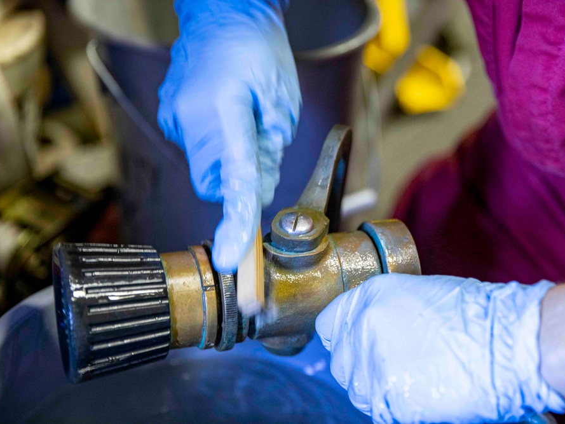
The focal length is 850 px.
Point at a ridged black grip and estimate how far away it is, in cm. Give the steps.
Location: (108, 307)
Edges: (105, 245), (114, 370)
Size in pixels = √((114 − 105)² + (370 − 245)²) = 125 px
Physical size ≈ 6.7 cm
Distance = focal length × physical size ÷ size in pixels = 850 × 6.7 ÷ 125 = 45.6 cm
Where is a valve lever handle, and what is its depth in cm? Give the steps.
Location: (316, 199)
Edges: (290, 251), (349, 129)
Size in pixels = √((349 − 290)² + (251 − 129)²) = 136 px
Physical size ≈ 8.3 cm
Distance = focal length × physical size ÷ size in pixels = 850 × 8.3 ÷ 136 = 51.9 cm
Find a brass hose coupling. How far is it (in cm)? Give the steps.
Location: (203, 298)
Edges: (60, 331), (403, 227)
Size in pixels = √((403 − 60)² + (331 − 227)²) = 358 px
Physical size ≈ 20.1 cm
Distance = focal length × physical size ÷ size in pixels = 850 × 20.1 ÷ 358 = 47.7 cm
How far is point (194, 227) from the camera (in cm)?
73.2
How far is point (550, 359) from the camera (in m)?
0.43
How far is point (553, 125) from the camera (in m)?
0.55
